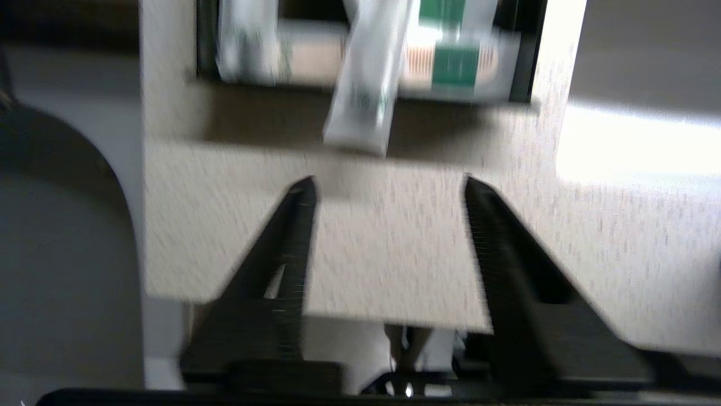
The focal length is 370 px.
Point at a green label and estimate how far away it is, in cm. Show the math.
Pixel: (454, 60)
Edges: (433, 64), (477, 67)
Span in the image = √((477 - 433)² + (67 - 64)²) = 44 px
Physical span ≈ 2.9 cm
Depth = focal length · physical span / span in the image = 370 · 2.9 / 44 = 24.4 cm
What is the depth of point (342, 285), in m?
0.298
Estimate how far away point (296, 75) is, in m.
0.246
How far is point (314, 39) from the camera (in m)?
0.241
